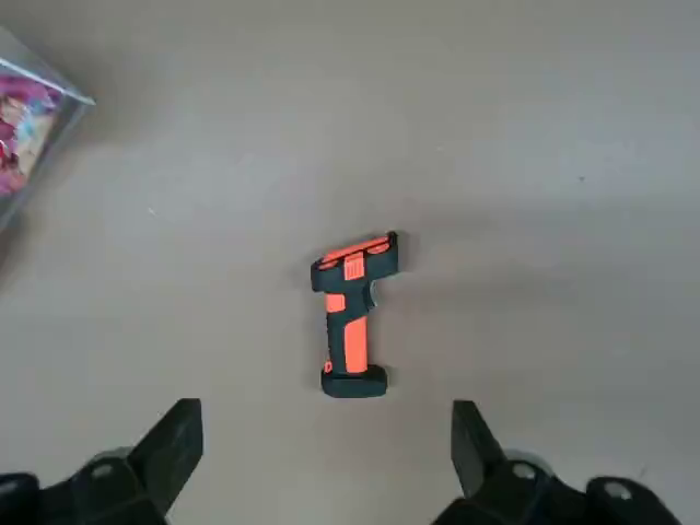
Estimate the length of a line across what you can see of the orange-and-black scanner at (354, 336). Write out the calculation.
True size ~ 18.6 cm
Edge pixels: (354, 243), (354, 397)
Size in pixels = 397 - 243 = 154 px
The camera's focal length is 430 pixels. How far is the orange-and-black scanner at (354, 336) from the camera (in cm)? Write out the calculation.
Distance = focal length * true size / size in pixels = 430 * 18.6 / 154 = 51.9 cm
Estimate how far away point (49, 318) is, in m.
0.52
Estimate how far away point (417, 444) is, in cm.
54.2
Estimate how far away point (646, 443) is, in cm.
53.7
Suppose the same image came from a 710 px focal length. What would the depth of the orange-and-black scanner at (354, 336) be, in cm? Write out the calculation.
Distance = focal length * true size / size in pixels = 710 * 18.6 / 154 = 85.8 cm
